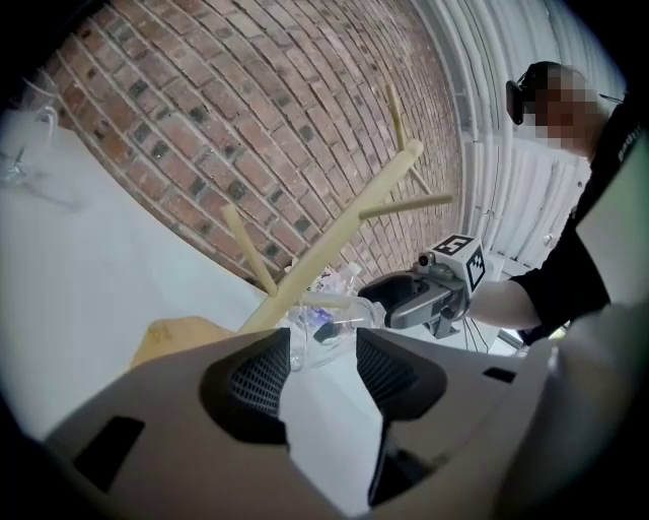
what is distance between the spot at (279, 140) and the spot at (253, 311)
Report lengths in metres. 0.407
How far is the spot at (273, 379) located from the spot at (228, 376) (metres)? 0.040
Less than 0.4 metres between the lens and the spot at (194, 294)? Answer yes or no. Yes.
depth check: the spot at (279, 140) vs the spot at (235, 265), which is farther spot at (235, 265)
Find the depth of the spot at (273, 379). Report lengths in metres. 0.072
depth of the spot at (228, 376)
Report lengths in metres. 0.042
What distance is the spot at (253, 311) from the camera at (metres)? 0.301
